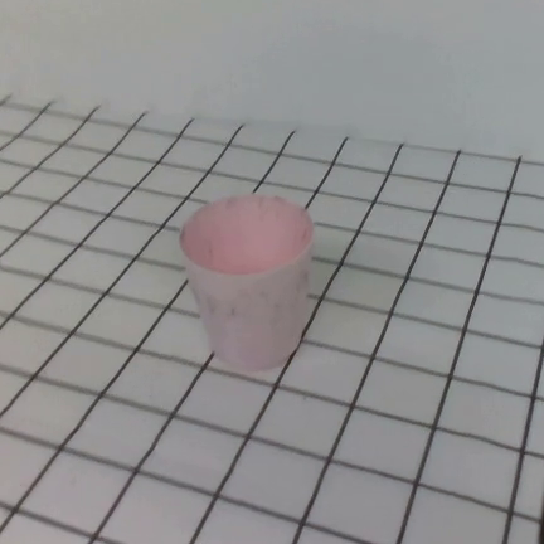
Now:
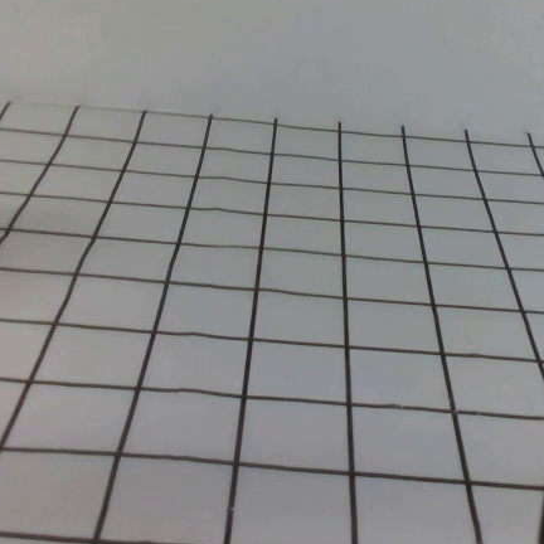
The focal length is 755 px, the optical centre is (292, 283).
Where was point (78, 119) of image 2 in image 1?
[401, 157]
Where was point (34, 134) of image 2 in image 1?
[364, 170]
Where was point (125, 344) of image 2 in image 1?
[426, 384]
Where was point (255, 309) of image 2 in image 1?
[540, 367]
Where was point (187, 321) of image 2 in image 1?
[478, 371]
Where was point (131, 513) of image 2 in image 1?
[423, 535]
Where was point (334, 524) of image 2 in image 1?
out of view
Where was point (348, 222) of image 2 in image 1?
out of view
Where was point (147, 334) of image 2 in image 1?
[445, 378]
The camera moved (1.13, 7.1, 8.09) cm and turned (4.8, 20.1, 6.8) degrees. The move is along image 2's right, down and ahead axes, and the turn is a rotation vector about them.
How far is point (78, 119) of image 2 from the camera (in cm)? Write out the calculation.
Same point in image 1: (401, 157)
Lens distortion: small
Without the rotation = (401, 157) rotated by (-4.8, -20.1, -6.8) degrees = (122, 224)
Shift in y = 224 - 119 = 105 px
Pixels from centre = 224 - 283 = -59 px
Depth = (focal length · move down - pixels from centre · move ahead) / shift = (755 · 7.1 - (-59) · 8.09) / 105 = (5360.5 - (-477.31)) / 105 = 5837.81 / 105 = 55.6 cm
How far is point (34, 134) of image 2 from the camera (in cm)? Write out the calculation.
Same point in image 1: (364, 170)
Lens distortion: small
Without the rotation = (364, 170) rotated by (-4.8, -20.1, -6.8) degrees = (85, 240)
Shift in y = 240 - 134 = 106 px
Pixels from centre = 240 - 283 = -43 px
Depth = (focal length · move down - pixels from centre · move ahead) / shift = (755 · 7.1 - (-43) · 8.09) / 106 = (5360.5 - (-347.87)) / 106 = 5708.37 / 106 = 53.9 cm
